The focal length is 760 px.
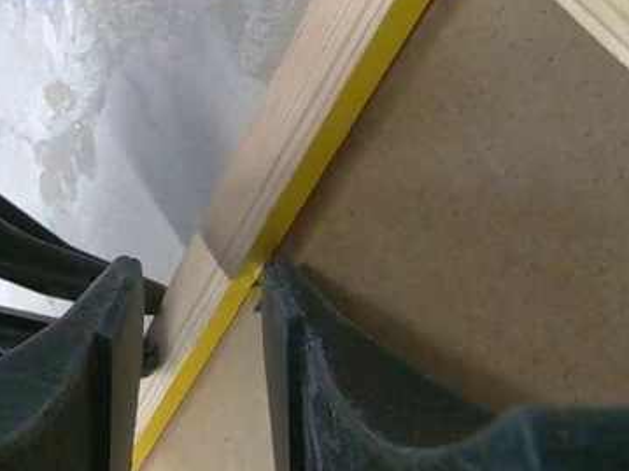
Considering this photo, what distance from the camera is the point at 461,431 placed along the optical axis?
0.243 feet

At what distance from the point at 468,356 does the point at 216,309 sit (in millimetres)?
60

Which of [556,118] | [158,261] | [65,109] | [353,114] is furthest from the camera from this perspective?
[65,109]

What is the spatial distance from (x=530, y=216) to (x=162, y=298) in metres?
0.100

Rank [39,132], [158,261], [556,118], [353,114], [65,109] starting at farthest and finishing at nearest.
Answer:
[39,132]
[65,109]
[158,261]
[353,114]
[556,118]

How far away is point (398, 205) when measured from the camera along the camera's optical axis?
0.128 metres

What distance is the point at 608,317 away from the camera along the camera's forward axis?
0.344 feet

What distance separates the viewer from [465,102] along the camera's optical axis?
0.114m

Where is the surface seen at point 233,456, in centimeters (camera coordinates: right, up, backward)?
(-2.0, -5.2, -18.3)

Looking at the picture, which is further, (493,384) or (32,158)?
(32,158)

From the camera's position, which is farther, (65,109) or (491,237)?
(65,109)

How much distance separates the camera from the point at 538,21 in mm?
103

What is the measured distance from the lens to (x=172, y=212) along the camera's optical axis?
0.677ft

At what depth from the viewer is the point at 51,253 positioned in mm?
158

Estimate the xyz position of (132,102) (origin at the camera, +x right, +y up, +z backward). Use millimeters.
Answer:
(-53, 39, -215)

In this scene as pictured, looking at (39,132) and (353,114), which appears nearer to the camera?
(353,114)

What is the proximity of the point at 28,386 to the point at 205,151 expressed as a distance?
11.5 centimetres

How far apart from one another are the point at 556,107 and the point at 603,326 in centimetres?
2.9

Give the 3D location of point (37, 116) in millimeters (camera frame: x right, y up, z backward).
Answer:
(-105, 45, -277)

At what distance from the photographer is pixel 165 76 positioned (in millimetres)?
199

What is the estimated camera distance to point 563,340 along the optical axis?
0.110 m

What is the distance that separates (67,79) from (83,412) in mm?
196

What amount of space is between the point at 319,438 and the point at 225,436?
0.113 meters
